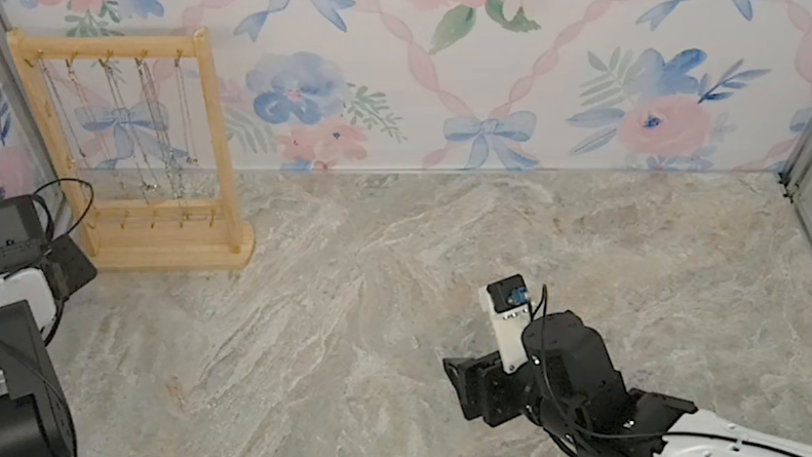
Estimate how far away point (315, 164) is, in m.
1.26
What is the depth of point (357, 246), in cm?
114.7
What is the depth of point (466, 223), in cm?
117.8
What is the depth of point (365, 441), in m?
0.95
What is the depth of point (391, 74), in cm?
112.2
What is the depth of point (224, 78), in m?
1.13
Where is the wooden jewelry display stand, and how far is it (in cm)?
(198, 235), 112.8 cm
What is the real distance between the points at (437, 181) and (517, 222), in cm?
14.8
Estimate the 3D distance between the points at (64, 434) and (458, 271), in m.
0.66
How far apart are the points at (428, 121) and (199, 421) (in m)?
0.56
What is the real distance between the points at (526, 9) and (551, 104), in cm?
17.0
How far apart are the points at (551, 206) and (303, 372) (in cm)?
47.6
